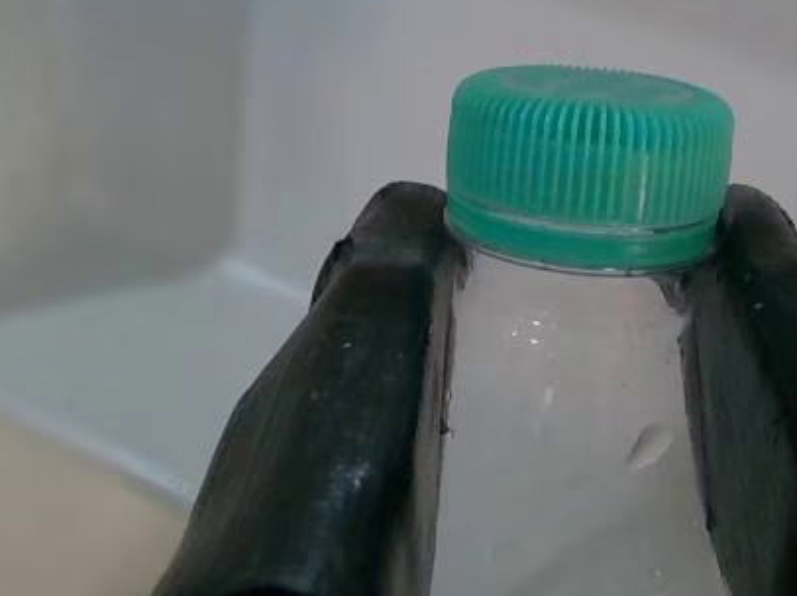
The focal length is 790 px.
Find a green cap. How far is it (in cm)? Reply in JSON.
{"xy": [582, 167], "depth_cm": 7.5}
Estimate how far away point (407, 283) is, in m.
0.072
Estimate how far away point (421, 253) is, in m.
0.077
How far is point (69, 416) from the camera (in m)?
0.183
